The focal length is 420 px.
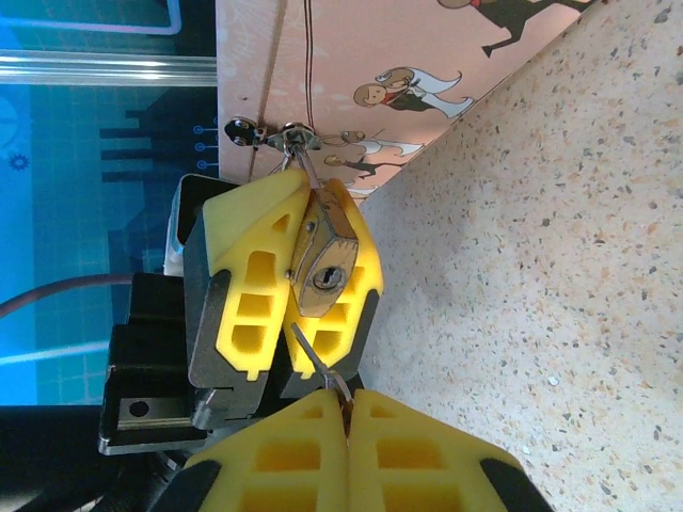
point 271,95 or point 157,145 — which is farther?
point 157,145

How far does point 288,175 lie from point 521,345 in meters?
0.12

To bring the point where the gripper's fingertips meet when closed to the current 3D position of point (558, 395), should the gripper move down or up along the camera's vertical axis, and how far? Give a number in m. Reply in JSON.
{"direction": "down", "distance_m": 0.018}

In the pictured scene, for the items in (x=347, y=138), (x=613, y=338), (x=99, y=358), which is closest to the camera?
(x=613, y=338)

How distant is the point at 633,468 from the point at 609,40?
0.14 metres

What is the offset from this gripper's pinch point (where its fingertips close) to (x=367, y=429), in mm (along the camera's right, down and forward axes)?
(3, -5, -20)

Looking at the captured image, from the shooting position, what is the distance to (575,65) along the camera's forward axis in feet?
0.46

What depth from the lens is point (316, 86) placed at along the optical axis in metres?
0.14

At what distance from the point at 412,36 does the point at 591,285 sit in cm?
10.1

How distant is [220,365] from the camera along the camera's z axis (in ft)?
0.42

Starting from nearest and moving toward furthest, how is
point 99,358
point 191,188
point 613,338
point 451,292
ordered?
point 613,338, point 191,188, point 451,292, point 99,358

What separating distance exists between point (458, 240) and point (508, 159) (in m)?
0.05

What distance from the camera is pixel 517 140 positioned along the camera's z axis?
170 millimetres

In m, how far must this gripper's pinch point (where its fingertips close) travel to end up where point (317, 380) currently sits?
0.06

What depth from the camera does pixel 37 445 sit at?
176mm

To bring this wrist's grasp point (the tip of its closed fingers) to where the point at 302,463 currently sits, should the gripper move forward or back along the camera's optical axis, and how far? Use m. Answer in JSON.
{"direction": "back", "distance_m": 0.019}

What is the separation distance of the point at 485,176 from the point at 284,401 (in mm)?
132

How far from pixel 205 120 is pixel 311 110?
0.74 metres

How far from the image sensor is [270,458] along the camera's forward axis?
0.241 feet

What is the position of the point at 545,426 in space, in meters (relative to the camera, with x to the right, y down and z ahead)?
(0.084, 0.068, 0.171)

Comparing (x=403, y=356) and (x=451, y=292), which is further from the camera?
(x=403, y=356)

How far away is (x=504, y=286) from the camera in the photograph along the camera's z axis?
0.19m

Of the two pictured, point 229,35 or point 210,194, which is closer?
point 229,35

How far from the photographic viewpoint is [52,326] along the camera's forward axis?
66.0 cm

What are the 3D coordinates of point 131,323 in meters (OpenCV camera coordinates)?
(-0.080, 0.024, 0.158)

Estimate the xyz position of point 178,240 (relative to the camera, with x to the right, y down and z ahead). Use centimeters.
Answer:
(-7.6, -0.9, 19.2)

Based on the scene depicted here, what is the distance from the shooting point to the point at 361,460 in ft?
0.21
